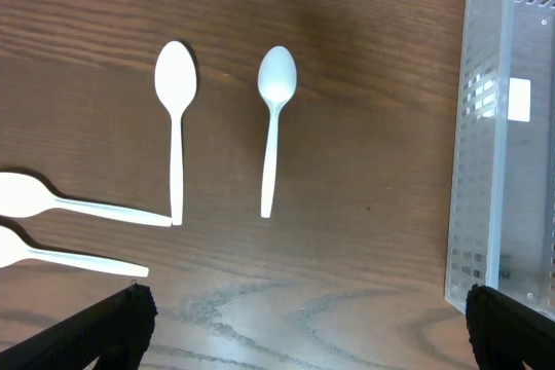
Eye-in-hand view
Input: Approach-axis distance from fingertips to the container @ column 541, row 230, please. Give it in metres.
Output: 0.217 m
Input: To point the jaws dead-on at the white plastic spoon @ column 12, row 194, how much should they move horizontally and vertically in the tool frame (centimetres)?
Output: left by 26.1 cm, down by 6.4 cm
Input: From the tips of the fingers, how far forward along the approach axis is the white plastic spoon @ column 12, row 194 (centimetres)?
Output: 18.8 cm
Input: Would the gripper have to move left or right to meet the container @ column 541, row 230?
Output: right
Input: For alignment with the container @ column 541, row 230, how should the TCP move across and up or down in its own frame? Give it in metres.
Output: right by 0.242 m, down by 0.120 m
